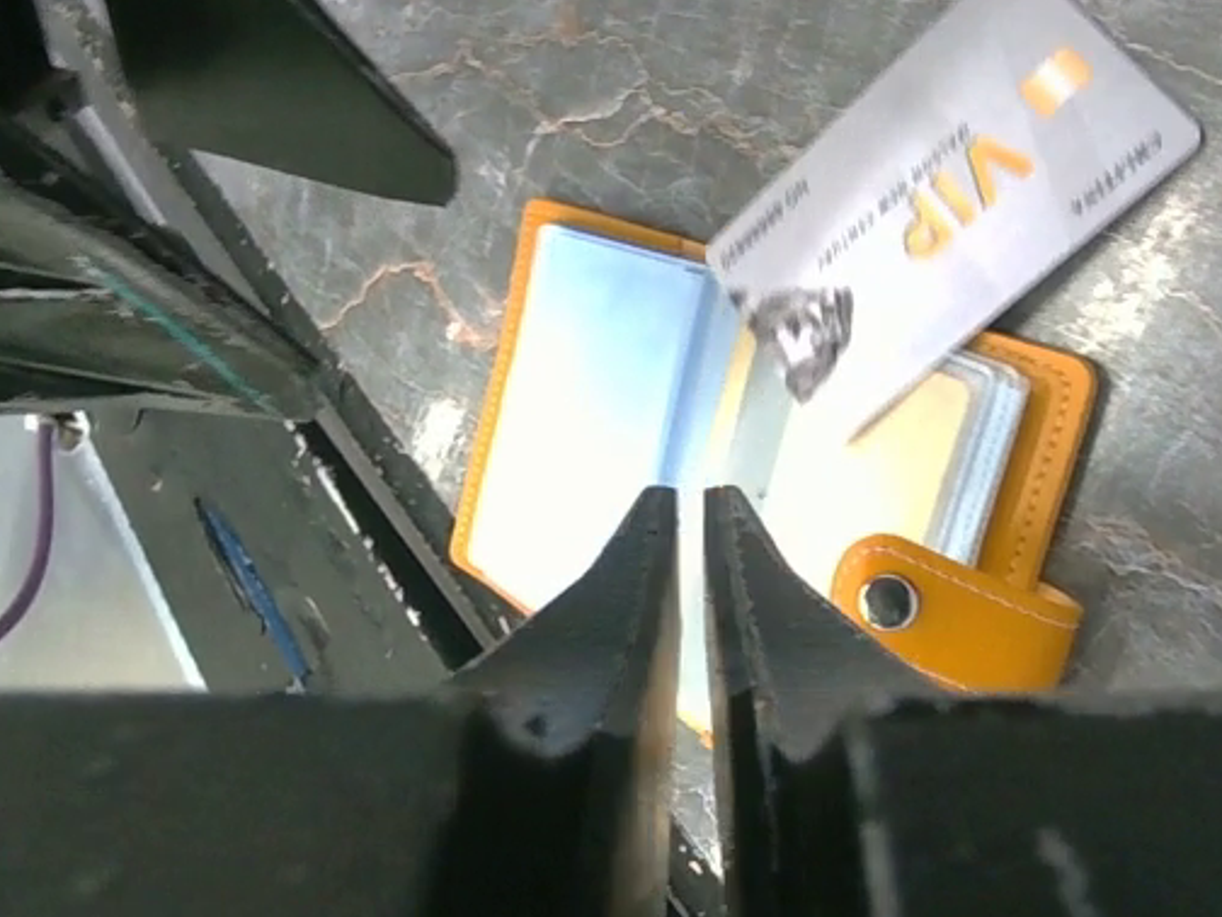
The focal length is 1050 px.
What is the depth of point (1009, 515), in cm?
18.7
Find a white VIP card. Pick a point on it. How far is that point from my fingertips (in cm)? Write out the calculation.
Where the fingertips would meet: pixel (692, 505), depth ≈ 14.9 cm
White VIP card: pixel (1017, 132), depth ≈ 19.0 cm
Ahead = object depth − fingertip depth = 19.0 − 14.9 = 4.1 cm
Right of the fingertips ≈ 5.9 cm
Down from the fingertips ≈ -6.3 cm
Total distance = √(ahead² + right² + down²) = √(4.1² + 5.9² + (-6.3)²) = 9.6 cm
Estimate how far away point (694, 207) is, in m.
0.24
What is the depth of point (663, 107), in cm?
25.3
